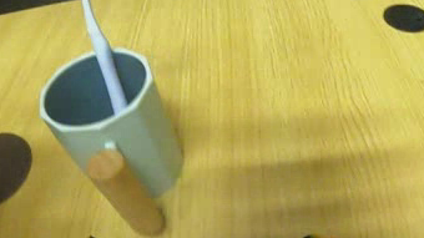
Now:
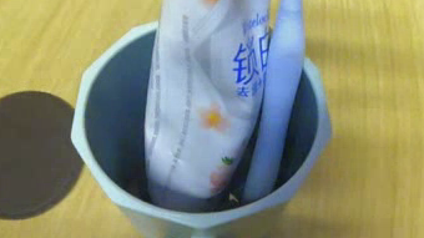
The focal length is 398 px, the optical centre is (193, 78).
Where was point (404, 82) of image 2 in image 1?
[240, 79]
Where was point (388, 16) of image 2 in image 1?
[229, 40]
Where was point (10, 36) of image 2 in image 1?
out of view
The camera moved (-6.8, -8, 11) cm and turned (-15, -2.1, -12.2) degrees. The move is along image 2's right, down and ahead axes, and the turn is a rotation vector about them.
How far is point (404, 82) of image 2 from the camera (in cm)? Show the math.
In image 1: (240, 79)
Lens distortion: too large to triangulate
Estimated depth ≈ 22.0 cm
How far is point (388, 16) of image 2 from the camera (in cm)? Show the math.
In image 1: (229, 40)
Lens distortion: too large to triangulate
Estimated depth ≈ 25.0 cm
